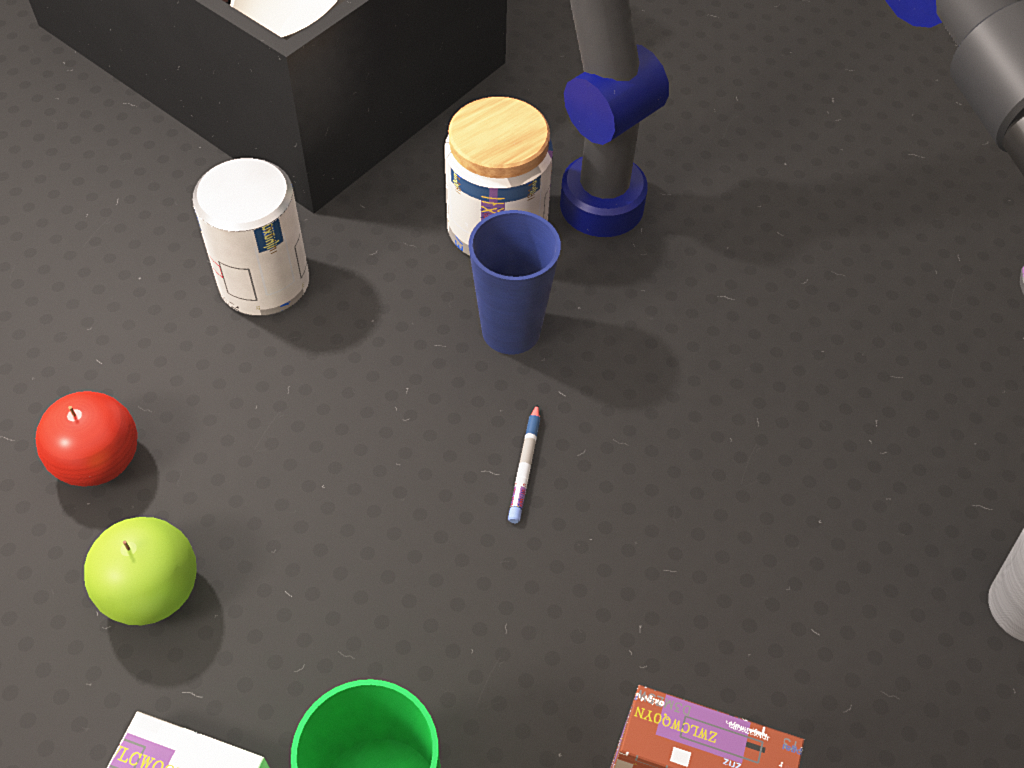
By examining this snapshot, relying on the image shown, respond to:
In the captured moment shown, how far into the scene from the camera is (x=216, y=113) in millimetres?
979

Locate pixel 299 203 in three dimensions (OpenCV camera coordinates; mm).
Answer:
(-185, -157, 987)

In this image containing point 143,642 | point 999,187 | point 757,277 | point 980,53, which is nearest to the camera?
point 980,53

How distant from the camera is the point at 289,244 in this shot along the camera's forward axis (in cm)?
86.9

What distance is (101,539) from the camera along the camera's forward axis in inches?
29.07

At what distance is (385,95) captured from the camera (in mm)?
968

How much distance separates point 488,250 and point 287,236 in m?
0.153

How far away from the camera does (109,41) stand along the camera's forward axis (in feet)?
3.370

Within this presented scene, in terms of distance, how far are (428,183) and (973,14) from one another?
48.1 cm

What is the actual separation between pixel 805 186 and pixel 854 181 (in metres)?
0.046

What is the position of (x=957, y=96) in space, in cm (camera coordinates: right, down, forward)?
(42.7, -27.6, 108.6)

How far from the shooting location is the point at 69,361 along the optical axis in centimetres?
88.8

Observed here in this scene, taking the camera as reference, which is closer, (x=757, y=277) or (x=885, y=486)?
(x=885, y=486)

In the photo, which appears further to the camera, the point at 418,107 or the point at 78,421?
the point at 418,107

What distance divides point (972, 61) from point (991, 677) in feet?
1.321

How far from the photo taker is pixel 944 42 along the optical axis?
1130mm

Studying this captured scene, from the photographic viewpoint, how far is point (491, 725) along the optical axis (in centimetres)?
73.6
